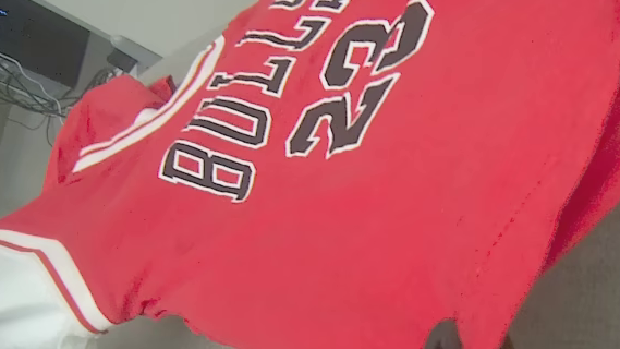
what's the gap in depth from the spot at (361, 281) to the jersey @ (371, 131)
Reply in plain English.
Roughly 40 mm.
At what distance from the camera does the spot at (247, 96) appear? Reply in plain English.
It's 324 mm away.
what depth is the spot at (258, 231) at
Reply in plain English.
Approximately 260 mm.
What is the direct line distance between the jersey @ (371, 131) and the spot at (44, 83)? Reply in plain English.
I get 1978 mm.
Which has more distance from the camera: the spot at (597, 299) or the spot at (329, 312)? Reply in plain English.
The spot at (329, 312), by depth.
